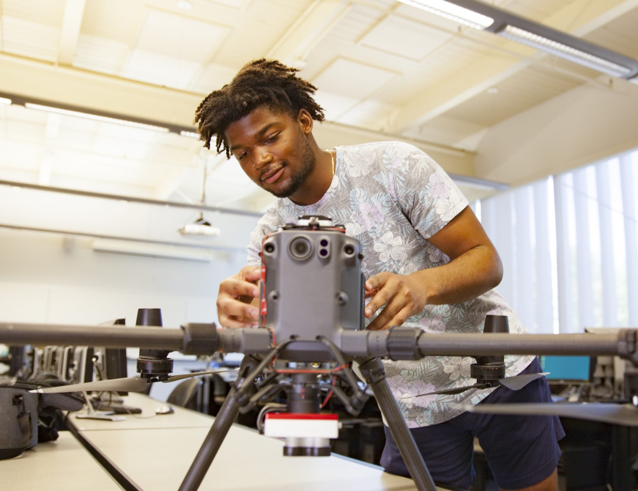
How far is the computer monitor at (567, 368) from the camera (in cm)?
387.9
